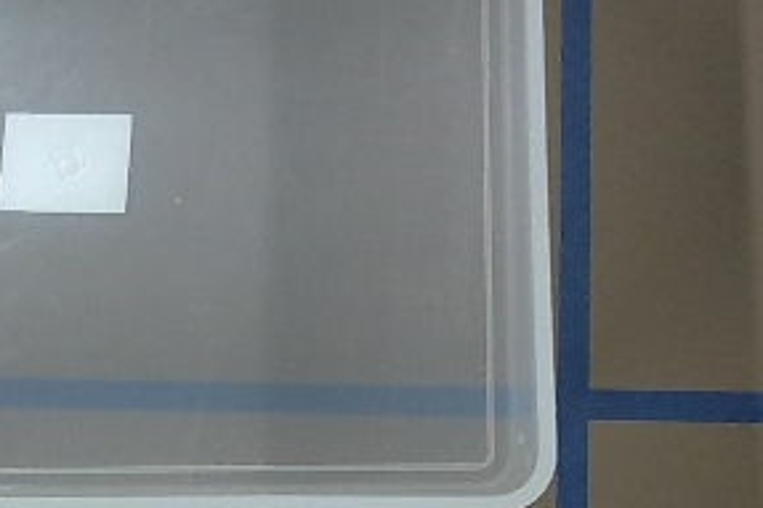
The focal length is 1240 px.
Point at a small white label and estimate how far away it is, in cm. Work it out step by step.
Location: (62, 160)
Edge pixels: (5, 161), (129, 165)
Span in pixels = sqrt((129 - 5)^2 + (165 - 161)^2) = 124 px
Actual span ≈ 4.3 cm
Depth = focal length * actual span / span in pixels = 1240 * 4.3 / 124 = 43.0 cm
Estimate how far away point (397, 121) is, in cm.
41.5
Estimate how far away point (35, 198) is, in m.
0.421
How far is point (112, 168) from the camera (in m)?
0.421
